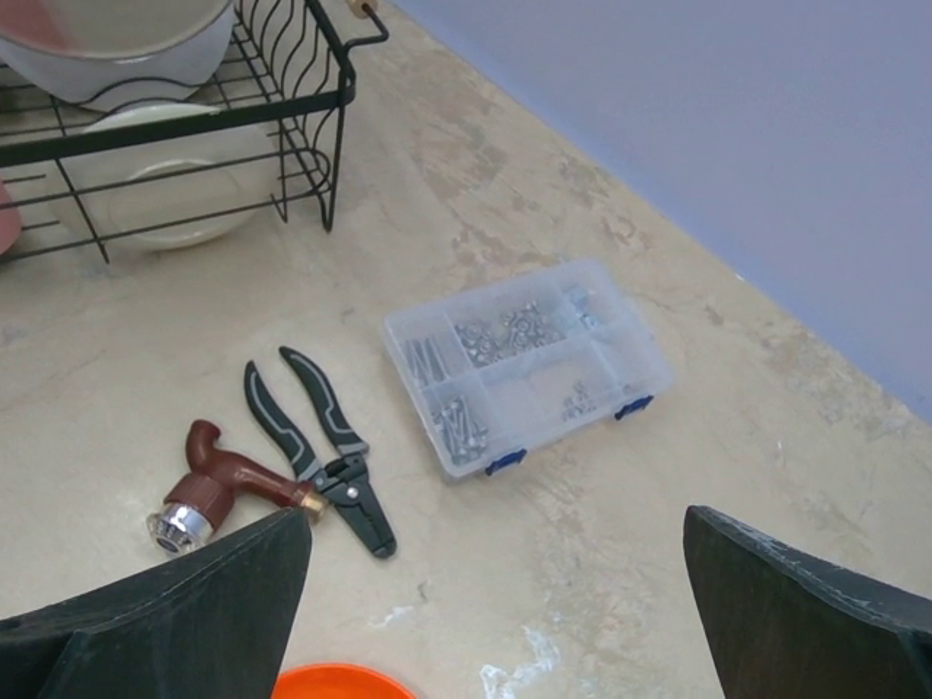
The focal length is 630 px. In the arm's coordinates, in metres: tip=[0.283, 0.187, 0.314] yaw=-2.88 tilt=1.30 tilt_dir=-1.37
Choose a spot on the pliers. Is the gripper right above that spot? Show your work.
Pliers: pixel (341, 479)
Spot straight below the gripper: (390, 664)
Gap right in the picture ~ -0.044 m
Gap up in the picture ~ 0.115 m
Picture right, in the arm's axes = (cos(yaw), sin(yaw)) = (cos(-2.88), sin(-2.88)) = (-0.966, -0.259)
Picture up, in the arm's axes = (-sin(yaw), cos(yaw)) = (0.259, -0.966)
Move = gap right * picture right + gap up * picture up = -0.044 * (-0.966, -0.259) + 0.115 * (0.259, -0.966) = (0.072, -0.100) m
Goal = tip + move = (0.283, 0.187) + (0.072, -0.100) = (0.355, 0.087) m
Length of the move = sqrt(0.072**2 + (-0.100)**2) = 0.123 m
Lined up (within 0.02 m)? 0.123 >= 0.02, so no
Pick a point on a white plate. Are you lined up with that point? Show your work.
White plate: pixel (140, 204)
Spot straight below the gripper: (390, 664)
Gap right in the picture ~ -0.197 m
Gap up in the picture ~ 0.268 m
Picture right, in the arm's axes = (cos(yaw), sin(yaw)) = (cos(-2.88), sin(-2.88)) = (-0.966, -0.259)
Picture up, in the arm's axes = (-sin(yaw), cos(yaw)) = (0.259, -0.966)
Move = gap right * picture right + gap up * picture up = -0.197 * (-0.966, -0.259) + 0.268 * (0.259, -0.966) = (0.260, -0.208) m
Goal = tip + move = (0.283, 0.187) + (0.260, -0.208) = (0.543, -0.021) m
Length of the move = sqrt(0.260**2 + (-0.208)**2) = 0.333 m
Lined up (within 0.02 m)? 0.333 >= 0.02, so no
